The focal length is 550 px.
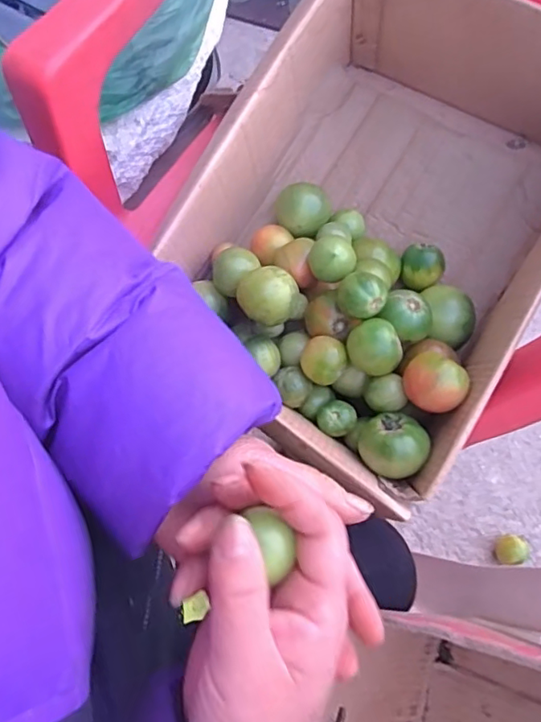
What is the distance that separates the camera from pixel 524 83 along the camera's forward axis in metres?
0.548

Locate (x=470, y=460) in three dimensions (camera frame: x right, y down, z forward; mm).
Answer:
(360, 177, 1032)

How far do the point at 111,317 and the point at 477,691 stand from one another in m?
0.464

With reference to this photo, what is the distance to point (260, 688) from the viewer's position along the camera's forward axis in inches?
8.59

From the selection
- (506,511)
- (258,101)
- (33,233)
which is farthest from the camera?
(506,511)

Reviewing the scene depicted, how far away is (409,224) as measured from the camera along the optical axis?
606 millimetres

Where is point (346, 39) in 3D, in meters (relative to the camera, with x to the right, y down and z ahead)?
(0.084, -0.354, 0.598)

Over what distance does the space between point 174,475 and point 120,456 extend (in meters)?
0.028

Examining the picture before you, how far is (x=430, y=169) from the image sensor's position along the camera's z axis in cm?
59.4

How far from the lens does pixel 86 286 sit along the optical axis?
0.933 ft

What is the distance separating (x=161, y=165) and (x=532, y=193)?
44.8 centimetres

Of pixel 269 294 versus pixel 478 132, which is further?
pixel 478 132

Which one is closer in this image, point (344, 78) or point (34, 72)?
point (34, 72)

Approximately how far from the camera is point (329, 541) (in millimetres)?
238

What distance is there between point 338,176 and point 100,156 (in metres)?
0.256

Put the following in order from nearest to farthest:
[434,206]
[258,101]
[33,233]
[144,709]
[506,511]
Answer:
1. [144,709]
2. [33,233]
3. [258,101]
4. [434,206]
5. [506,511]

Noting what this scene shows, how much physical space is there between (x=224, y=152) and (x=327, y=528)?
0.356 meters

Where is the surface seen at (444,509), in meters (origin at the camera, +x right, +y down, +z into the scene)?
(0.306, 0.260, 1.010)

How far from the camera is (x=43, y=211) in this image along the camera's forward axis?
0.973ft

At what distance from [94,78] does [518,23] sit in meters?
0.388

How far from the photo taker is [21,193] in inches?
11.48

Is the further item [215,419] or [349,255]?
[349,255]

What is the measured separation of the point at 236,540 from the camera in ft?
0.750
